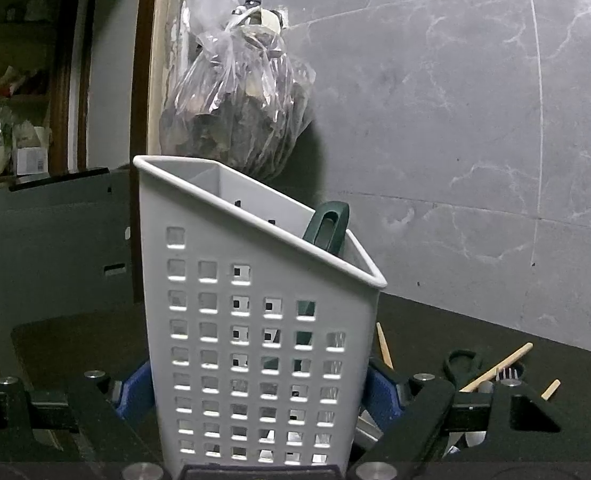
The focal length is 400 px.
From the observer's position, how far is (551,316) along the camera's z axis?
1.342 feet

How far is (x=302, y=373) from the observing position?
0.346 feet

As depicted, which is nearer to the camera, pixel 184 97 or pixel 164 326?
pixel 164 326

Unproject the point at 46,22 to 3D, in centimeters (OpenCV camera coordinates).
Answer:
(-112.9, -105.1, 139.2)

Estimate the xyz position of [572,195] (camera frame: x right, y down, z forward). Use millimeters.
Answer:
(325, -56, 382)

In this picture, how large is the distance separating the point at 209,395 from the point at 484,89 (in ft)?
1.609

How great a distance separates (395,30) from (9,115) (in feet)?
5.529

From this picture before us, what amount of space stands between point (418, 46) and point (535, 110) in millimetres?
187

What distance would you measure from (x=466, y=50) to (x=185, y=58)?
1.673 ft

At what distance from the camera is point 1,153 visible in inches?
54.49

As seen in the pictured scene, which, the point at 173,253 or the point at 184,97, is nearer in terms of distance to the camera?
the point at 173,253

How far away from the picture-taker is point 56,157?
5.047 ft

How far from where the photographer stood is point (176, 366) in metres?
0.103

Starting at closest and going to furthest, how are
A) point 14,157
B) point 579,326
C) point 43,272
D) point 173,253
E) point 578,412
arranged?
1. point 173,253
2. point 578,412
3. point 579,326
4. point 43,272
5. point 14,157

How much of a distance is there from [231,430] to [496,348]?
1.241 feet

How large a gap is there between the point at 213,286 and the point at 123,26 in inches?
58.32

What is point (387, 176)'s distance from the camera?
0.558 metres

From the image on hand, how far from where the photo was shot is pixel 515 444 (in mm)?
63

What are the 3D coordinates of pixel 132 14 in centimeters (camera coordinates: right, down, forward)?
(-54.3, -79.7, 114.4)

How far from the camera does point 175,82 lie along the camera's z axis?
2.331 feet

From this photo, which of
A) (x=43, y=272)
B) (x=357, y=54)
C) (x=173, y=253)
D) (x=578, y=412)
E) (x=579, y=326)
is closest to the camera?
(x=173, y=253)

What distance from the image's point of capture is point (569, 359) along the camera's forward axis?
1.155ft

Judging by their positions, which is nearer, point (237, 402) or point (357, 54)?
point (237, 402)
